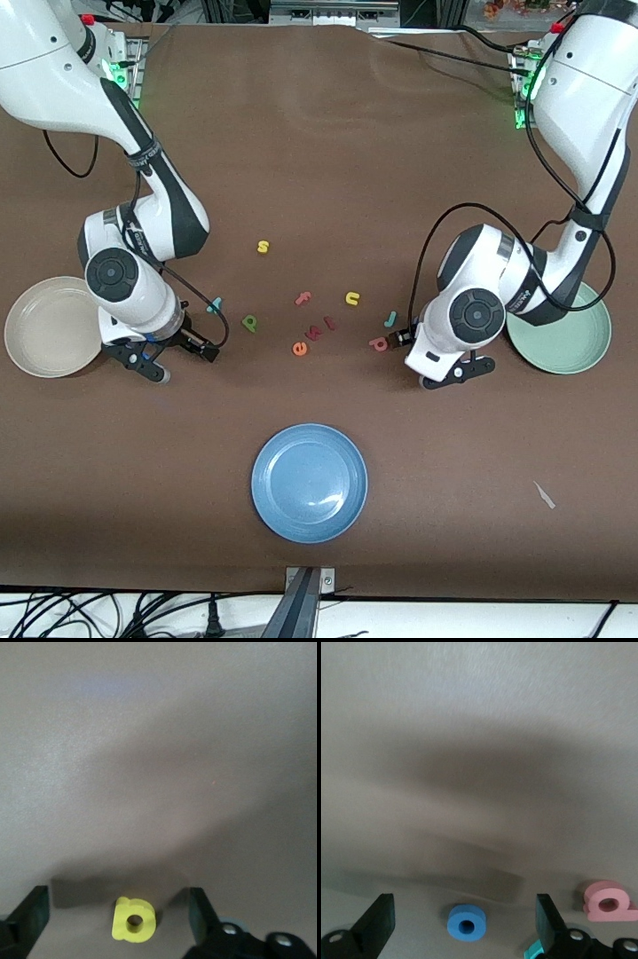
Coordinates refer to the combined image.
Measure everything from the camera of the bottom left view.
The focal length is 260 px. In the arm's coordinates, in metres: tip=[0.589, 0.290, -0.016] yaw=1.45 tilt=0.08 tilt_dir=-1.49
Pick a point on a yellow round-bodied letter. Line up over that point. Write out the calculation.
Yellow round-bodied letter: pixel (134, 920)
Going straight down, the gripper lands at: (121, 894)
Gap right in the picture ≈ 0.010 m
Gap up in the picture ≈ -0.012 m
Picture right, in the arm's axes = (cos(yaw), sin(yaw)) = (cos(1.45), sin(1.45)) = (0.121, 0.993)
Picture up, in the arm's axes = (-sin(yaw), cos(yaw)) = (-0.993, 0.121)
Move = gap right × picture right + gap up × picture up = 0.010 × (0.121, 0.993) + (-0.012) × (-0.993, 0.121) = (0.013, 0.008) m
Target = tip + move = (0.589, 0.290) + (0.013, 0.008) = (0.602, 0.298) m
Distance to move = √(0.013² + 0.008²) = 0.015 m
Already lined up (within 0.02 m)? 0.015 < 0.02, so yes
